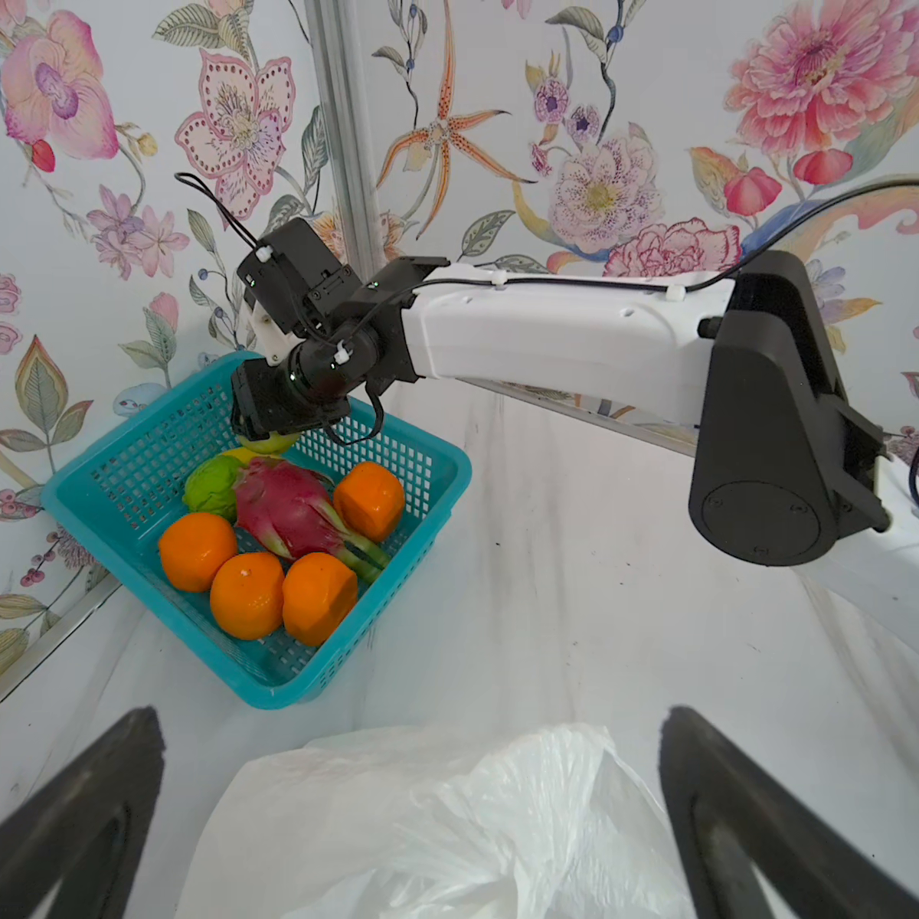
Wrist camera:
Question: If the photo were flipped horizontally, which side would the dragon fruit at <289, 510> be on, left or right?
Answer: right

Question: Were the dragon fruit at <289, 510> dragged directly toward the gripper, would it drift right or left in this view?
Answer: right

